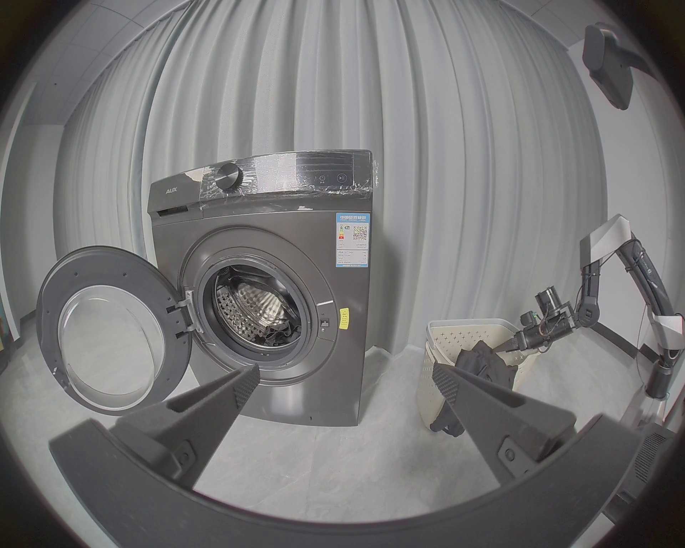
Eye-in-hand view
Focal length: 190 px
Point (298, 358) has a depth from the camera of 47cm.
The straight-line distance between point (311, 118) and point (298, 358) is 97cm.
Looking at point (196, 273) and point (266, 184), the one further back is point (196, 273).
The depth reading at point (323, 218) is 36cm.
